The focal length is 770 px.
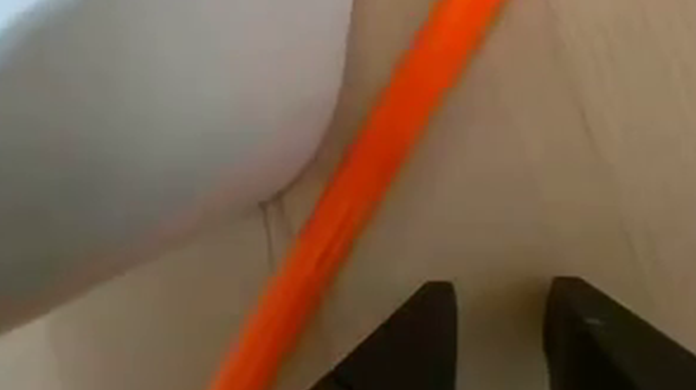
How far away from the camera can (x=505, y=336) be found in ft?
0.357

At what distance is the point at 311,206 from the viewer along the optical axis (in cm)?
11.7

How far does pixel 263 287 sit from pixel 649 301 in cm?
5.7

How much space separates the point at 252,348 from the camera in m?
0.118

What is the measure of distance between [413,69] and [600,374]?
0.049m

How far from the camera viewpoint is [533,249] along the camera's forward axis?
0.107 meters

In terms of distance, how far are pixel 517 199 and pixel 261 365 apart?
4.6cm

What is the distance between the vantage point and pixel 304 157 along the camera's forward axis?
114mm

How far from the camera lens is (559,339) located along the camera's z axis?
97 millimetres

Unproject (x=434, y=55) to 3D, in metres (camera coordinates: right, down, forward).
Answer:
(0.012, -0.020, 0.106)

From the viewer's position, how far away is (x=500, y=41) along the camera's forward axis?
0.105 m

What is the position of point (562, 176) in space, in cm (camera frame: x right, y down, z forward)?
(3.0, -0.3, 10.4)

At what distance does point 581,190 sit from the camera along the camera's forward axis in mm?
104

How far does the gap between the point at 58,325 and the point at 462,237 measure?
0.069 meters

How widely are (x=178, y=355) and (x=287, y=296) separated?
0.075ft

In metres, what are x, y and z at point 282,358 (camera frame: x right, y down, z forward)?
(-0.009, 0.025, 0.118)

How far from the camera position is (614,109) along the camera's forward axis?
101 millimetres
